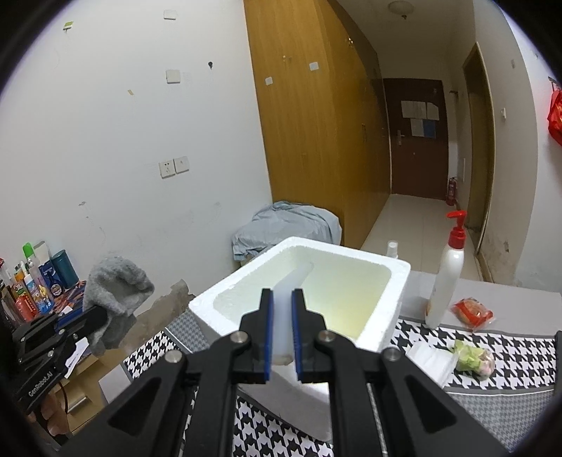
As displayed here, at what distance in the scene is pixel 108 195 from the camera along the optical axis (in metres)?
0.726

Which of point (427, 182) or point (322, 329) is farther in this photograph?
point (427, 182)

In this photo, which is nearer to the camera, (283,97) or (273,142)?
(283,97)

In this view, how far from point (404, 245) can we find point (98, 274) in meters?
2.229

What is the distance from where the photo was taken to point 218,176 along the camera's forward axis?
1232mm

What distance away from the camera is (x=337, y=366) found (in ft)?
0.205

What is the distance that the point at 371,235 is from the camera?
7.166 ft

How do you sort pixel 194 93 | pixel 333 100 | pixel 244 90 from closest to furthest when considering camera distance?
pixel 194 93 → pixel 333 100 → pixel 244 90

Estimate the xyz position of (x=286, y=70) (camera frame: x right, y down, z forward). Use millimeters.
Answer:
(31, -1134, 1122)

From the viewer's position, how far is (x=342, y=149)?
1276 mm

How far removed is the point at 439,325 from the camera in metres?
0.279

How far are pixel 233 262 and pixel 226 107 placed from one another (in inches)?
41.24

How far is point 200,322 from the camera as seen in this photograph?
186mm

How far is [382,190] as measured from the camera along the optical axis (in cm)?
264.9

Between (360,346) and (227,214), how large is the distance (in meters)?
1.300

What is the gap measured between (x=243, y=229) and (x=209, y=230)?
25.4 cm

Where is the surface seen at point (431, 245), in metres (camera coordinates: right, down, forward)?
(1.524, 0.069, 1.798)

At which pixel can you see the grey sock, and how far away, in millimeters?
[116, 292], 149 millimeters
